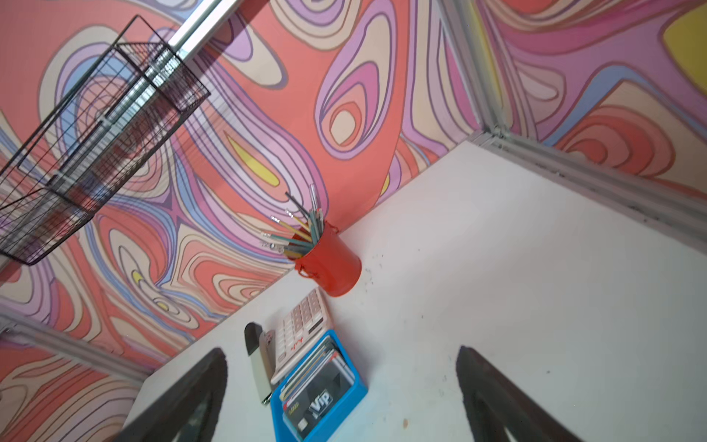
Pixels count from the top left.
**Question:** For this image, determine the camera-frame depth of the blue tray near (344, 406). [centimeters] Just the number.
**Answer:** 30.6

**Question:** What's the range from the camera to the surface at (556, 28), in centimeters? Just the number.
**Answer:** 30.4

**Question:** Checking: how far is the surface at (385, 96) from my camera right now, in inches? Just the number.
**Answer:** 19.9

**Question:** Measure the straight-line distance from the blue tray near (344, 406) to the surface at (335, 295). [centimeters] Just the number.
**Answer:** 17.9

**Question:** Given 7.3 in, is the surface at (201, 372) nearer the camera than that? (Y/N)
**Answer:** Y

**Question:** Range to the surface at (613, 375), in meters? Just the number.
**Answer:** 0.205

